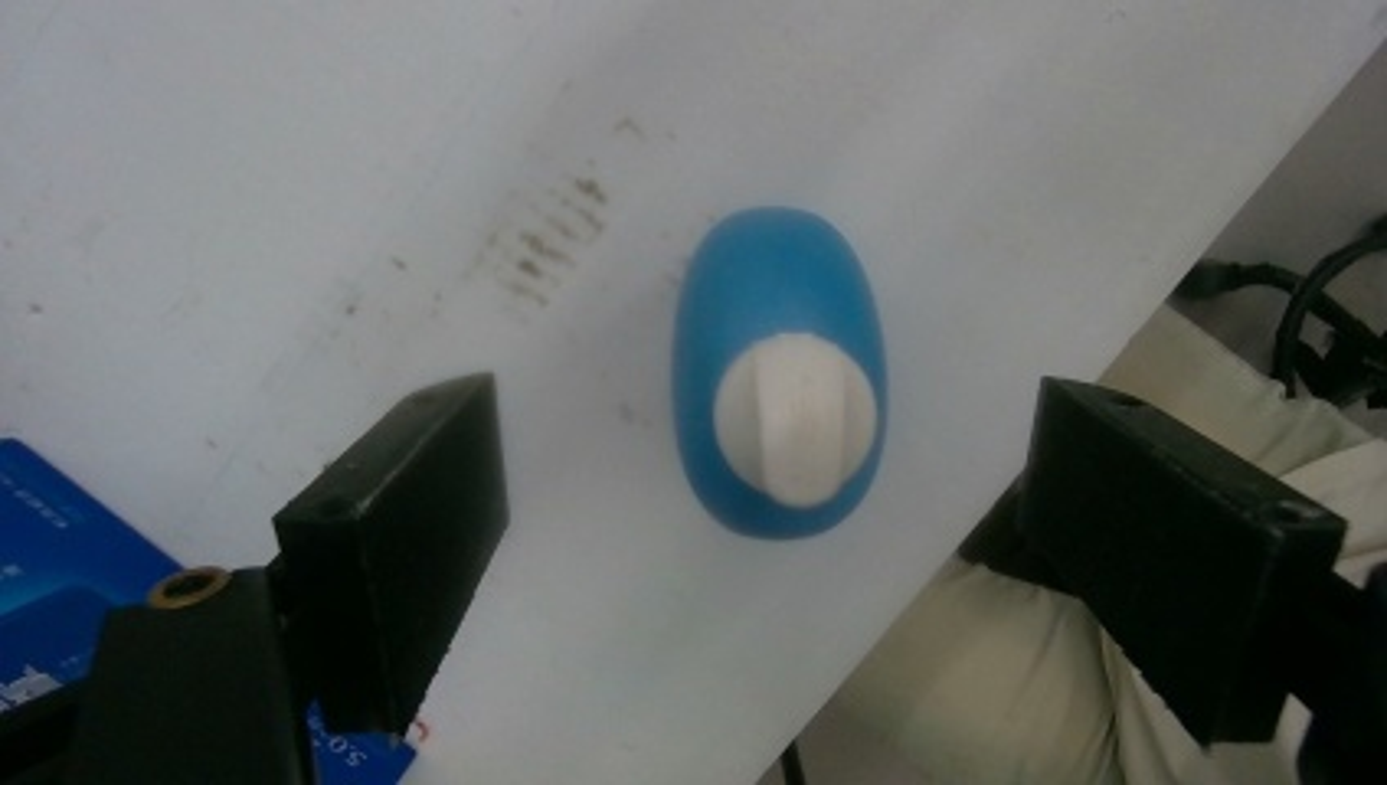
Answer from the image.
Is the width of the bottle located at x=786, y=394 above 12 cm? no
